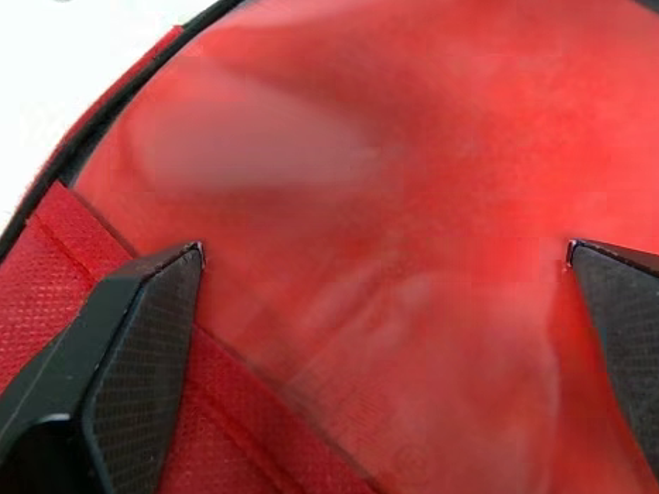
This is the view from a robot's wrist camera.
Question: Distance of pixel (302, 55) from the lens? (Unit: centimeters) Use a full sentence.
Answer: Along the camera's viewing axis, pixel (302, 55) is 12.2 centimeters out.

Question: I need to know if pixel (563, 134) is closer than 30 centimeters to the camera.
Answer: yes

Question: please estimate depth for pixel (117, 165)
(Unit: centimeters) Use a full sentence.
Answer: The distance between the lens and pixel (117, 165) is 11.2 centimeters.

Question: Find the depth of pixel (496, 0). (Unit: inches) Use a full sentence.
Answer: Pixel (496, 0) is at a depth of 5.0 inches.

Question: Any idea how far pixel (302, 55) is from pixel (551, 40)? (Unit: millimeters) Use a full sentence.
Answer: As the crow flies, pixel (302, 55) to pixel (551, 40) is 57 millimeters.

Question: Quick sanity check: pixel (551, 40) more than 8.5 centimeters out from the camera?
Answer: yes

